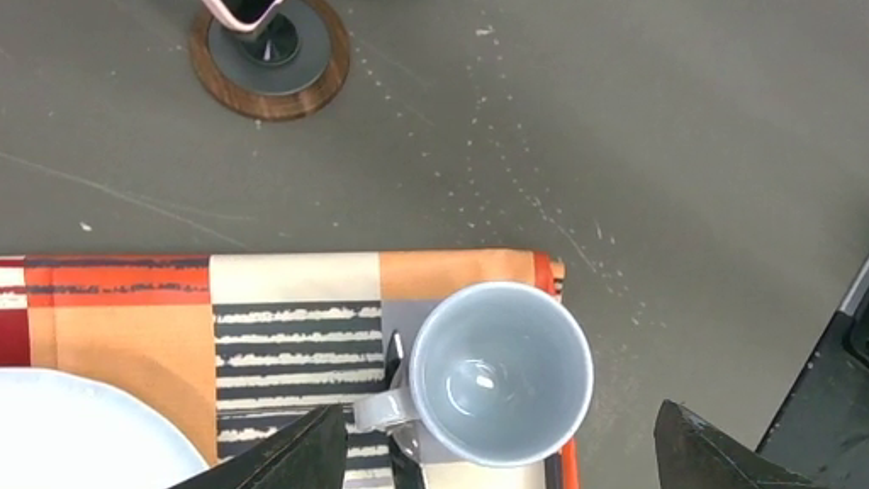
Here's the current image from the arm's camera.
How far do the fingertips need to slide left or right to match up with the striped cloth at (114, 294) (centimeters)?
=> I'd say 20.5 centimeters left.
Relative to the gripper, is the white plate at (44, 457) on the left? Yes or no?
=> yes
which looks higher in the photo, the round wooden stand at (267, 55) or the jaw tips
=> In the photo, the round wooden stand at (267, 55) appears higher than the jaw tips.
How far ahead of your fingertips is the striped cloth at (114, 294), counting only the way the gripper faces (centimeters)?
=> About 15.9 centimeters along the axis.
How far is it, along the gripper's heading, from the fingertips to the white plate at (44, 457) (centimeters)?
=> Approximately 8.0 centimeters.
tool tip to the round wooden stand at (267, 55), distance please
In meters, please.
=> The fingertips are 0.338 meters from the round wooden stand at (267, 55).
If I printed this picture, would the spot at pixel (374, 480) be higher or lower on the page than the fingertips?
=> The spot at pixel (374, 480) is lower in the picture.
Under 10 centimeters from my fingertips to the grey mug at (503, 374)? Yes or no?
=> no
